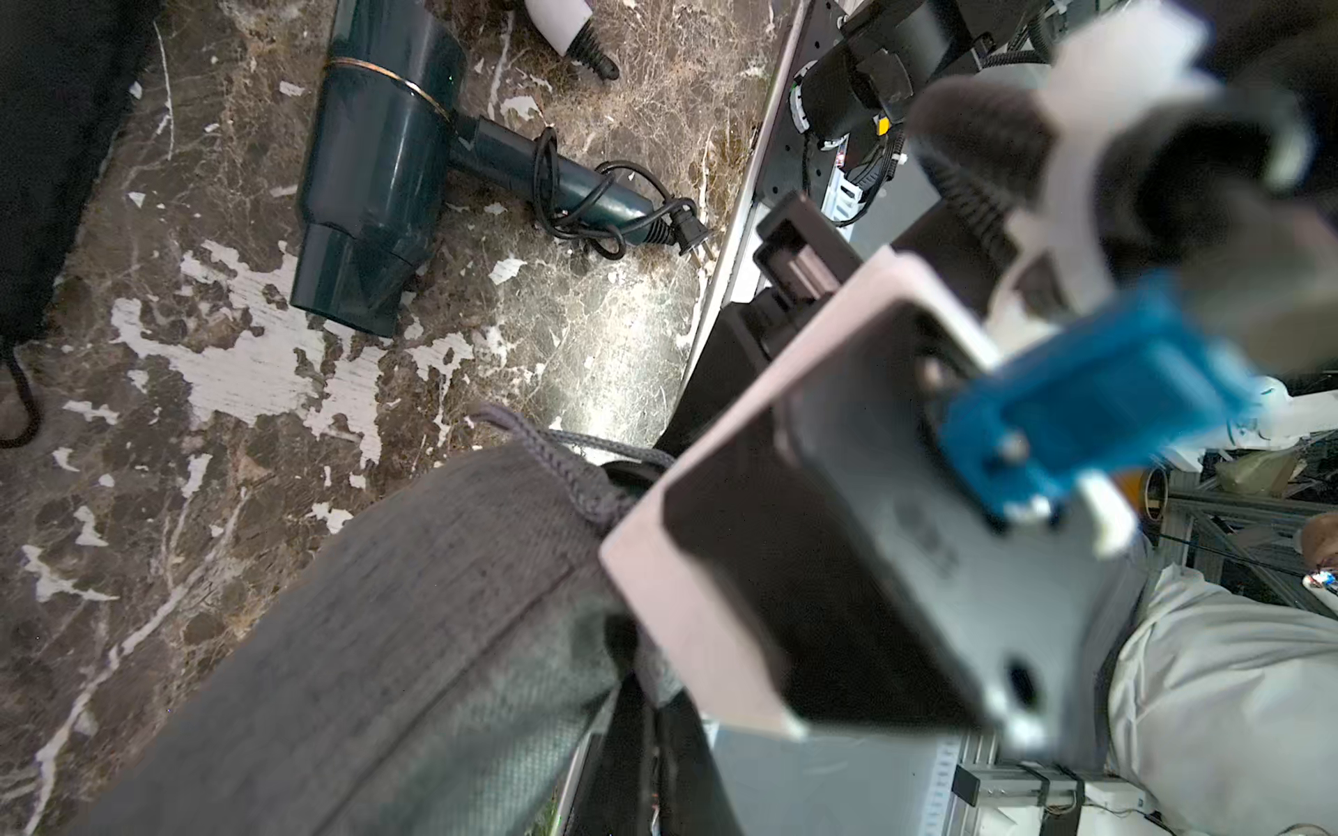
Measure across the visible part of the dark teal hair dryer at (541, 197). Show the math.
True size ≈ 24.0 cm
Endpoints: (308, 150), (706, 230)
Size in pixels = √((706 − 308)² + (230 − 150)²) = 406 px
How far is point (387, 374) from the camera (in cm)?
29.7
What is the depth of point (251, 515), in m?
0.269
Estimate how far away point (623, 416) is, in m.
0.368
